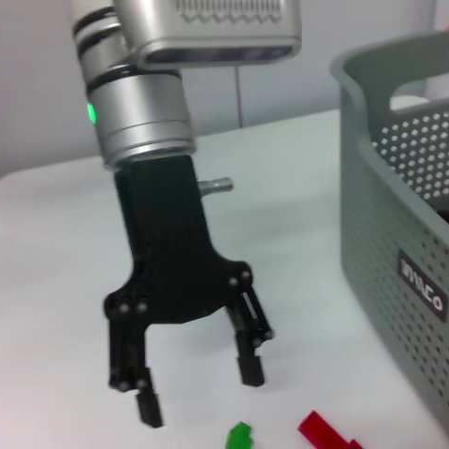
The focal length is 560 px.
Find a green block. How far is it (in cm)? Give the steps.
Pixel: (239, 434)
Edge pixels: (227, 435), (251, 435)
Size in pixels = 251 - 227 = 24 px
True size ≈ 1.7 cm
Distance = focal length * true size / size in pixels = 560 * 1.7 / 24 = 39.7 cm
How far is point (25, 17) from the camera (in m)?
0.65
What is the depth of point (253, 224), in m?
0.60
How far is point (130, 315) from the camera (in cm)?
32.2
